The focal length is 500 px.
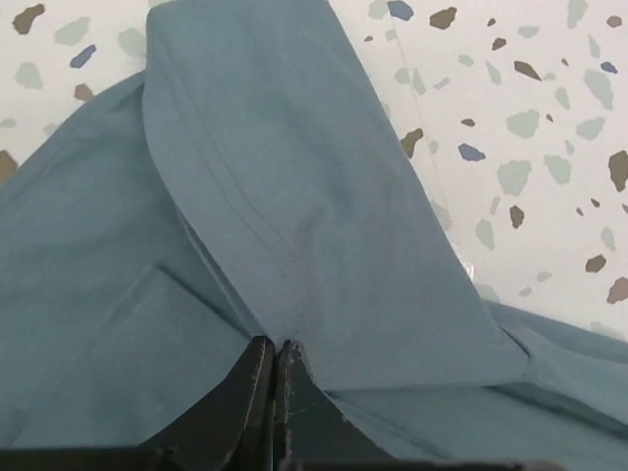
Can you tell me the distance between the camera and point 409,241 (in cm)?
23.3

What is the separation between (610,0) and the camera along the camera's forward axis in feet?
1.049

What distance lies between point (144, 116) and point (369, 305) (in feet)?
0.442

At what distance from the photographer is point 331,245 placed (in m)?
0.226

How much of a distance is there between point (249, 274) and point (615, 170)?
0.225m

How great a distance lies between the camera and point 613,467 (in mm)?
245

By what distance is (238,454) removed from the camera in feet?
0.227

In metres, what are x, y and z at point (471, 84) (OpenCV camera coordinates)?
(0.089, -0.085, 0.291)

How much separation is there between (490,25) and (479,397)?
21.2 centimetres

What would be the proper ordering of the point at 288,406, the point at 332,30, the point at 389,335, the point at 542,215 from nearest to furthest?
1. the point at 288,406
2. the point at 389,335
3. the point at 332,30
4. the point at 542,215

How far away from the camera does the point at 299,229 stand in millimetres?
224

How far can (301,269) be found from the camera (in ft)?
0.718

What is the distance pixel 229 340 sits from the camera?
9.24 inches

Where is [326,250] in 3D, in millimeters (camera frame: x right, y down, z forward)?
(5, 7, 225)

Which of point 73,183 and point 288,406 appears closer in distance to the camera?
point 288,406

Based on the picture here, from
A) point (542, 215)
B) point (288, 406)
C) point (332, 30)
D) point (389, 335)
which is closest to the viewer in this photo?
point (288, 406)

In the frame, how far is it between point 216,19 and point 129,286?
13.5cm

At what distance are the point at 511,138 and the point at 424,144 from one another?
52 millimetres

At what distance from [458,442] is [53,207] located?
225mm

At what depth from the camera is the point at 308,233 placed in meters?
0.225

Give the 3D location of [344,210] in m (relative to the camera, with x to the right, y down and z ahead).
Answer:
(0.014, -0.011, 0.231)

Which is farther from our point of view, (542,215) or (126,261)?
(542,215)

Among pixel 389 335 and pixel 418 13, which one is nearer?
pixel 389 335
